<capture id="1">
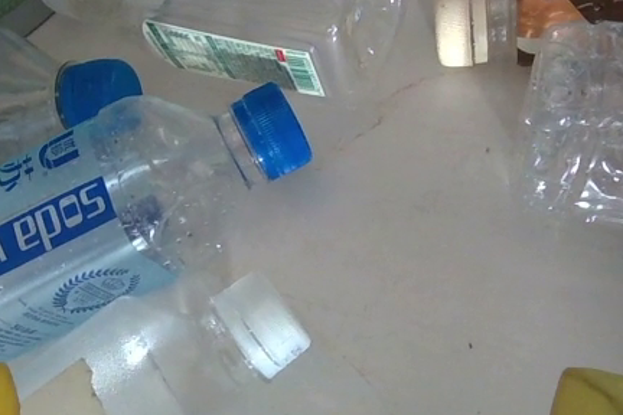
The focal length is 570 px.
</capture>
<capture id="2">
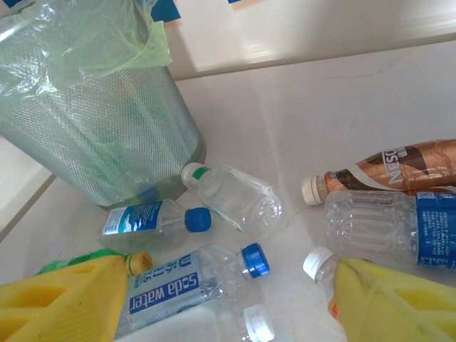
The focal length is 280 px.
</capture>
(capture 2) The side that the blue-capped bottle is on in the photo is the left.
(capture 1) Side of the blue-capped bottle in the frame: left.
